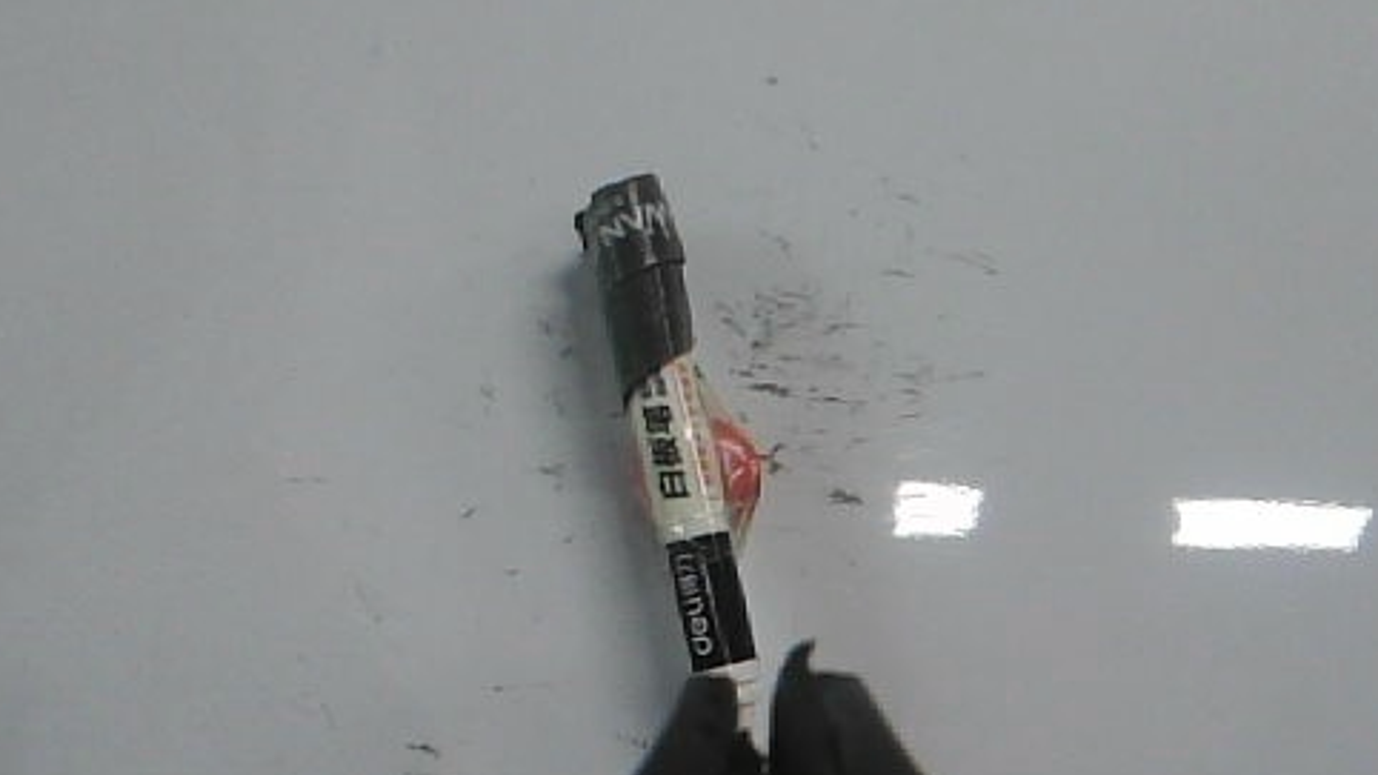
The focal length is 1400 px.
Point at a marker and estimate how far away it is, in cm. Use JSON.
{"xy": [627, 233], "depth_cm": 30.3}
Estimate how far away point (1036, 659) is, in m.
0.32
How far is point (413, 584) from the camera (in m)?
0.32
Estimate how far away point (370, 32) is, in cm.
33.5
